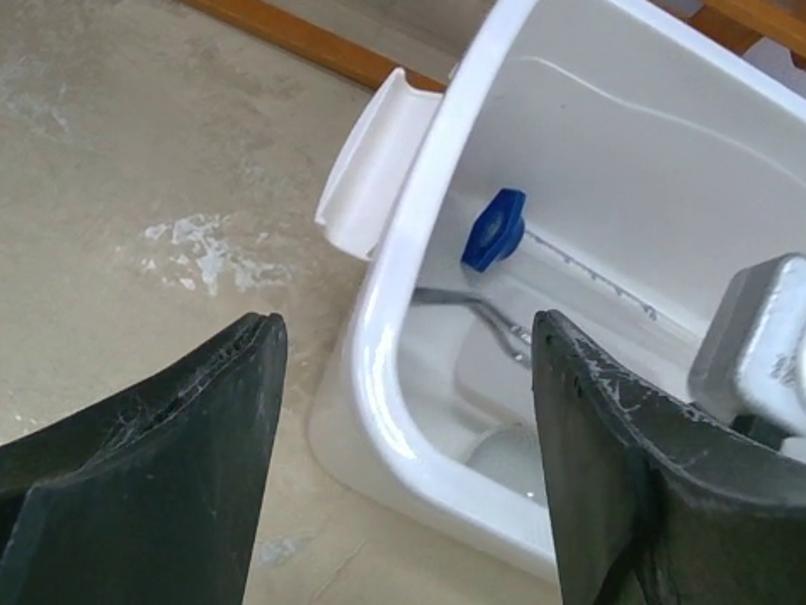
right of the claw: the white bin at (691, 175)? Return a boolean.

True

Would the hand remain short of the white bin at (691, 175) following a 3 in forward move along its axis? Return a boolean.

True

